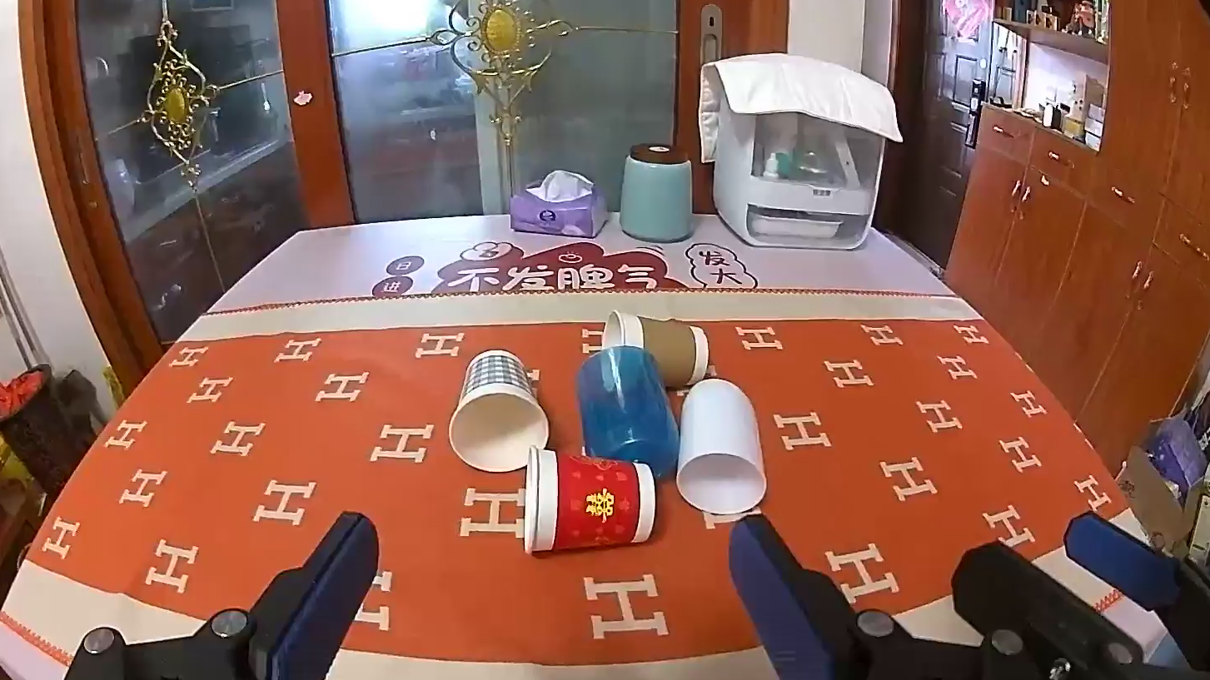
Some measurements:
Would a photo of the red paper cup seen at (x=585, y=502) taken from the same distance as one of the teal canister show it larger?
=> No.
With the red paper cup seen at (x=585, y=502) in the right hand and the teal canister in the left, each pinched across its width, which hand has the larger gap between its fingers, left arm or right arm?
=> Left arm.
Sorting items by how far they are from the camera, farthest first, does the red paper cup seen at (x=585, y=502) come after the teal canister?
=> Yes.
